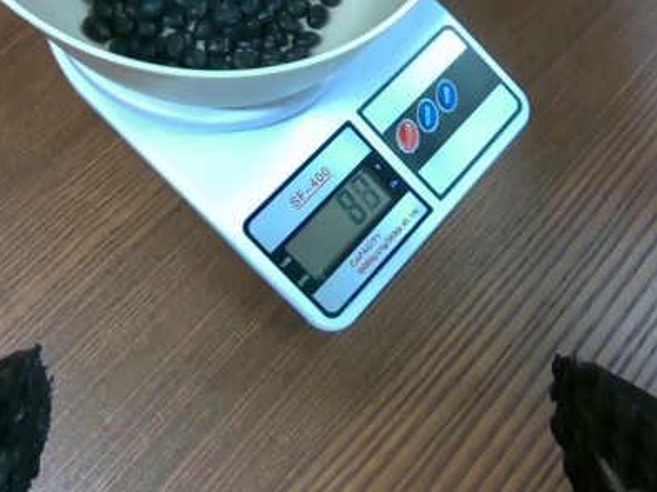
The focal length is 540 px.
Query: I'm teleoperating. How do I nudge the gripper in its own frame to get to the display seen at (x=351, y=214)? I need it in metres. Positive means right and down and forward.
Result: 0.017, 0.040, 0.137
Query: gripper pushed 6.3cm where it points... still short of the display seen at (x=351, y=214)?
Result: Yep.
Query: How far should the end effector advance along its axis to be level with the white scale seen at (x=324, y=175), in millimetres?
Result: 144
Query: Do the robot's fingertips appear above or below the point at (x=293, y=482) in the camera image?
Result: Above.
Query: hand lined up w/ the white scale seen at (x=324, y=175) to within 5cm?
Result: Yep.
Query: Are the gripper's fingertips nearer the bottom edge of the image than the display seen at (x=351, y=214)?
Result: Yep.
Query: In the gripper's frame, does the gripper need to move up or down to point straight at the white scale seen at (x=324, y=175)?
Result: down
